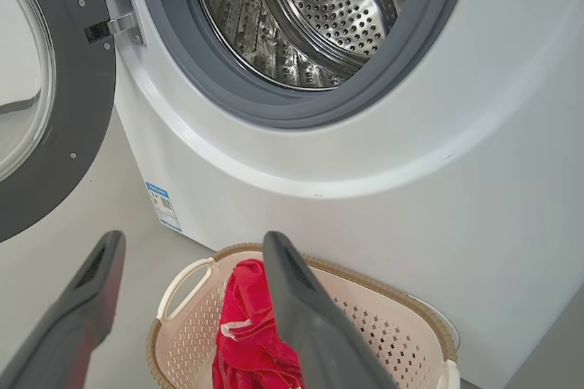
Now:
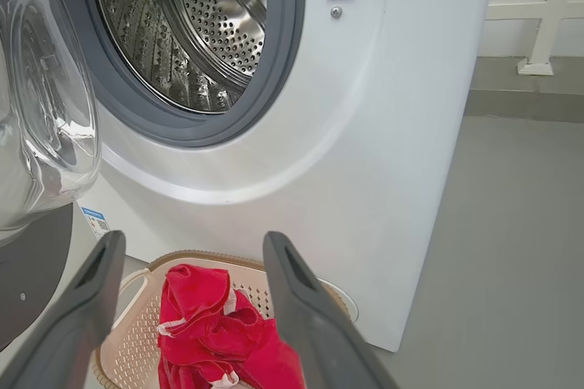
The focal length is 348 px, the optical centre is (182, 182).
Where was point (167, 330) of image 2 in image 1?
[231, 332]
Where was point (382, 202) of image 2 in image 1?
[534, 224]
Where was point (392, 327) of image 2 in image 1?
[501, 369]
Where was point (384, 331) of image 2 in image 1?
[489, 372]
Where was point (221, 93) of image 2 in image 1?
[311, 68]
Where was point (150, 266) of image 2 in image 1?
[216, 256]
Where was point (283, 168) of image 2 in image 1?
[397, 165]
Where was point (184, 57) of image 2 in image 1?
[273, 25]
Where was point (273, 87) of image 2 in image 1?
[405, 62]
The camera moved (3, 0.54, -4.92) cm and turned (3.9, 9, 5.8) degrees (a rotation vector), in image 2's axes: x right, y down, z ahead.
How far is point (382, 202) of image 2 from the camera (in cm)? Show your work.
In image 1: (534, 224)
Lens distortion: too large to triangulate
Estimated depth ~ 34.0 cm
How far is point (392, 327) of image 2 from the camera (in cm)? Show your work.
In image 1: (501, 369)
Lens distortion: too large to triangulate
Estimated depth ~ 43.2 cm
